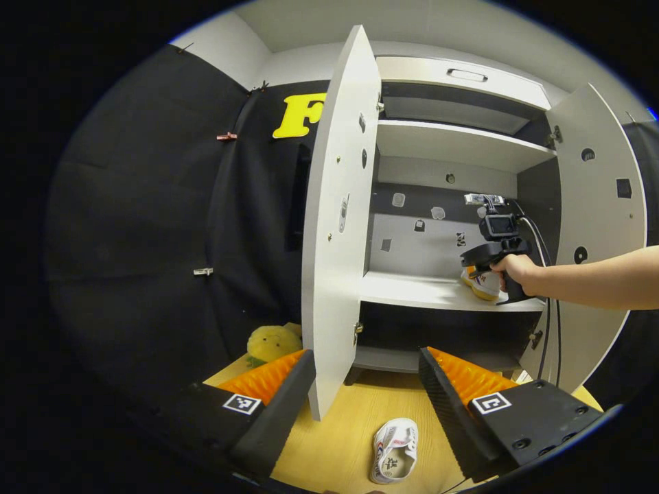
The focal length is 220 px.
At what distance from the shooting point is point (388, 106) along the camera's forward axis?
1.852ft

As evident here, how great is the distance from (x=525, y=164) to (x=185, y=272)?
1.35 m

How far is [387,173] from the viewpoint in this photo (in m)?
0.69

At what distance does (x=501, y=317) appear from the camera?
509mm

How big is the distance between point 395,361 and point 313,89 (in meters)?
1.30

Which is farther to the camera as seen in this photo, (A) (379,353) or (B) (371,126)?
(A) (379,353)

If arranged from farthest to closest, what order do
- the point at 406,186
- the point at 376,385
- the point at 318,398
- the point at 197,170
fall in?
1. the point at 197,170
2. the point at 406,186
3. the point at 376,385
4. the point at 318,398

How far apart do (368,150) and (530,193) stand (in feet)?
1.77

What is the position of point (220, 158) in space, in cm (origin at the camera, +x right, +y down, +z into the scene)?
(-56.0, -48.2, 90.7)

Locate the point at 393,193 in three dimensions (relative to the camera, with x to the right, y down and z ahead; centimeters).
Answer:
(21.0, -20.7, 69.1)

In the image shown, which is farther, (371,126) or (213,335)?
(213,335)

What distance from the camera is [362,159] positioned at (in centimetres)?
33.0

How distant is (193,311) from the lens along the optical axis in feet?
2.71

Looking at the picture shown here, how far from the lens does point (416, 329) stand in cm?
59.1

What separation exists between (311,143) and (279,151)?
15.7 centimetres

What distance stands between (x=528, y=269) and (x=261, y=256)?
3.026 ft

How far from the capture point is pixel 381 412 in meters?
0.37

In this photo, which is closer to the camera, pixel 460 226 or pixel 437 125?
pixel 437 125

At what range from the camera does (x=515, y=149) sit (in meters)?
0.37

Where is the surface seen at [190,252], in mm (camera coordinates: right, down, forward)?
(-621, 28, 831)

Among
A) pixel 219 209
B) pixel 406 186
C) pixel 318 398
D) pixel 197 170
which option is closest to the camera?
pixel 318 398

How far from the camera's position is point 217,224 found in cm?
93.4

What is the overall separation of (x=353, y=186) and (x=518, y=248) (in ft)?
1.05
